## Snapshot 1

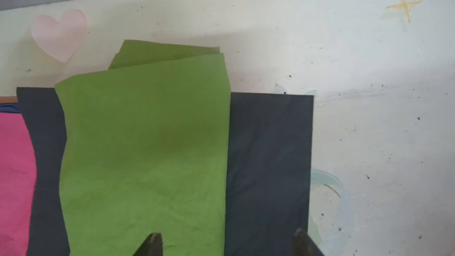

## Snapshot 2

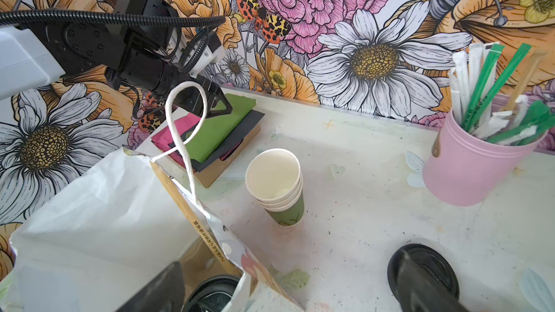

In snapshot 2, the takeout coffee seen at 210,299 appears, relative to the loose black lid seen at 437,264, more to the left.
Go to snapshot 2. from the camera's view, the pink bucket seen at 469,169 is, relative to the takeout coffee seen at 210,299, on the right.
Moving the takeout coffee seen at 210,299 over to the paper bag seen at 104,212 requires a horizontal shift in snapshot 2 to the left.
